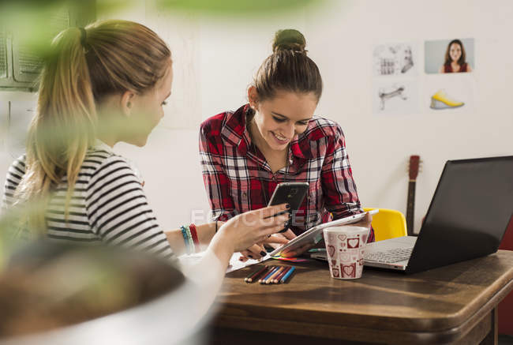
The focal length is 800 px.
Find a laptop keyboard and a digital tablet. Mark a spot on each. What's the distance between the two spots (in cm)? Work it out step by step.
Laptop keyboard: pixel (389, 255), depth: about 185.1 cm
Digital tablet: pixel (318, 232), depth: about 181.7 cm
Offset across the image: about 17.7 cm
Depth offset = 185.1 - 181.7 = 3.4 cm
Total distance = sqrt(offset across the image^2 + depth offset^2) = sqrt(17.7^2 + 3.4^2) = 18.0 cm
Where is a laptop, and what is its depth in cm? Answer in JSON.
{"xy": [454, 219], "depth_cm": 171.6}
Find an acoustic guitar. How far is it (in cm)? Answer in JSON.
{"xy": [412, 192], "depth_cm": 444.3}
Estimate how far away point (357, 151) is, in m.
4.641
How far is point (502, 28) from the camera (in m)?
4.262
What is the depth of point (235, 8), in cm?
82.4
